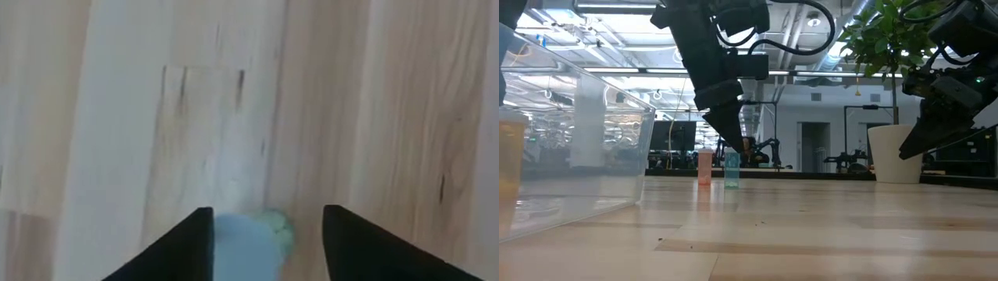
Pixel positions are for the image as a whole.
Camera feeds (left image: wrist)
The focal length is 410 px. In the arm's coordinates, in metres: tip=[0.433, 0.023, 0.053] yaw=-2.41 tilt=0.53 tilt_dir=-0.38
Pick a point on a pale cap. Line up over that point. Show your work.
Pale cap: pixel (245, 263)
Going straight down, the gripper lands at: (266, 224)
Error right in the image ≈ -0.006 m
Error up in the image ≈ -0.010 m
Image right, in the arm's axes = (cos(yaw), sin(yaw)) = (cos(-2.41), sin(-2.41)) = (-0.744, -0.668)
Image up, in the arm's axes = (-sin(yaw), cos(yaw)) = (0.668, -0.744)
Move = error right * image right + error up * image up = -0.006 * (-0.744, -0.668) + (-0.010) * (0.668, -0.744) = (-0.002, 0.011) m
Goal = tip + move = (0.433, 0.023) + (-0.002, 0.011) = (0.431, 0.034) m
Distance to move = sqrt((-0.002)^2 + 0.011^2) = 0.011 m
Lined up before moving (within 0.02 m)? 0.011 < 0.02, so yes
